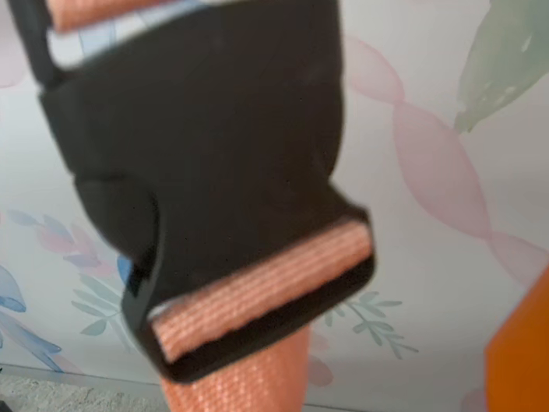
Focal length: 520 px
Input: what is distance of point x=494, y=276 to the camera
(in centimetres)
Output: 35.7 cm
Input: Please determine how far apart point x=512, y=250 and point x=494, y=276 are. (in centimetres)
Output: 2.1 cm
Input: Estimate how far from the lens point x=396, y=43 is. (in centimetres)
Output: 30.4 cm
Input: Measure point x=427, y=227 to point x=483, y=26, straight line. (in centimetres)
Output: 11.3 cm
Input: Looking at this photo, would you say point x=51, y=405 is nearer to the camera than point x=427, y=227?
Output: no
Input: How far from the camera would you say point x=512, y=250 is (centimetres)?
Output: 34.6 cm
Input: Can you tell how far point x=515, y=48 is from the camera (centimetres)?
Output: 29.3 cm
